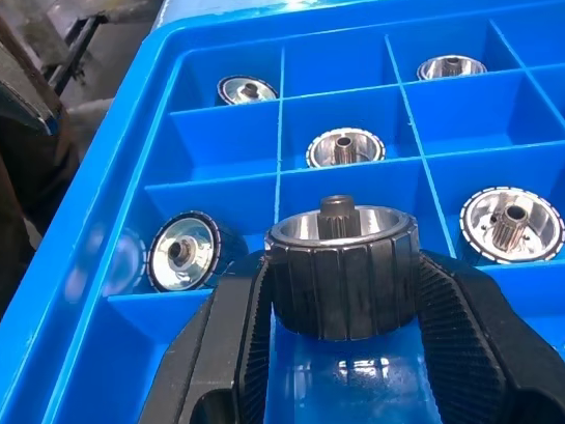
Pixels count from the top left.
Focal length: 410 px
Can you tell how far pixel column 227, row 263 is from the camera? Answer in cm. Answer: 13.6
How much is the distance from pixel column 317, row 368 to pixel column 174, row 375? Answer in cm. Answer: 6.8
Judging by depth only, is pixel column 317, row 368 nearer to the viewer than pixel column 450, row 321? Answer: no
From where this photo was taken, how far away is pixel column 196, row 147? Answer in cm. Answer: 18.6
